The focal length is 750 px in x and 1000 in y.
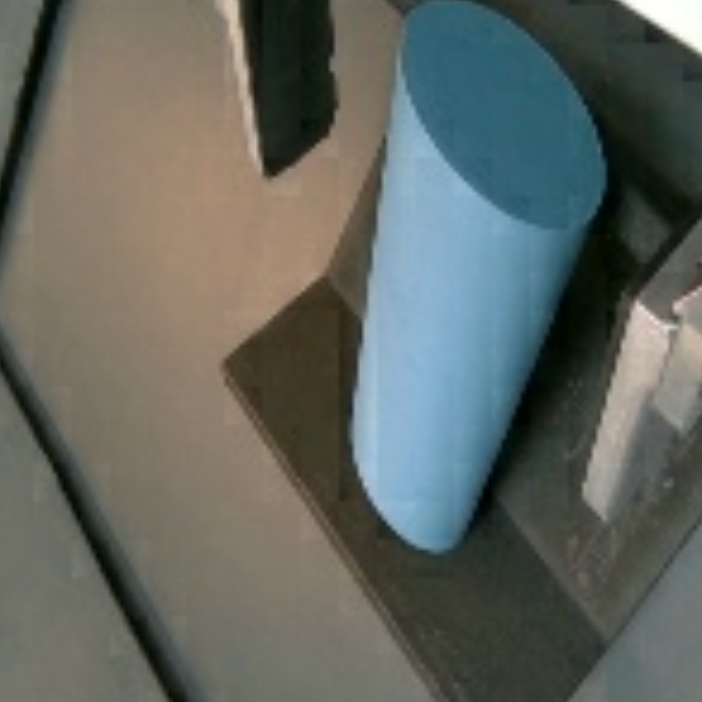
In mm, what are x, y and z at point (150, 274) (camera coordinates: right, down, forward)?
(-79, -22, 303)

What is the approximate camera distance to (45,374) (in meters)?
0.35

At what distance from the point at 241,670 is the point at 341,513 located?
10.4 cm

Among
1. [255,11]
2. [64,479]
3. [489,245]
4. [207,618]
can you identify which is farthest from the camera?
[64,479]

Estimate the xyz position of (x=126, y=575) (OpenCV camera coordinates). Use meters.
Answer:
(-0.096, 0.073, 0.322)

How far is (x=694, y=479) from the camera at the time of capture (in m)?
0.17

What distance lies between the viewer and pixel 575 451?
0.621 feet

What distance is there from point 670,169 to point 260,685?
195 mm

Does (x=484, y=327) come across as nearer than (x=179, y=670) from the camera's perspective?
Yes

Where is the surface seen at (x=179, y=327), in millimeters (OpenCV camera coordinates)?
(-66, -6, 294)

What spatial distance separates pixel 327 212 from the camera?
24.6cm

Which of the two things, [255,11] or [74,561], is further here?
[74,561]

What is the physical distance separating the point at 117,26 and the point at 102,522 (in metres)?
0.15

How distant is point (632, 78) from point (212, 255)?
15.6cm

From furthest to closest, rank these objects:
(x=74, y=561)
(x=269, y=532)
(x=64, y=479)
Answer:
(x=64, y=479) → (x=74, y=561) → (x=269, y=532)

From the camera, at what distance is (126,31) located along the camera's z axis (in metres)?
0.30

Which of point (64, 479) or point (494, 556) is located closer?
point (494, 556)

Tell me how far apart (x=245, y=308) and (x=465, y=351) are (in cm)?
14.6

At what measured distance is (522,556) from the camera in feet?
0.65

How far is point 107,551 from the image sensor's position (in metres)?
0.33

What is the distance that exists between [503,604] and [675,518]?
4.7 cm

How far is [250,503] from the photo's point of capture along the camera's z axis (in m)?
0.27

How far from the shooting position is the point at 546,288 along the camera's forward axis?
0.13 m
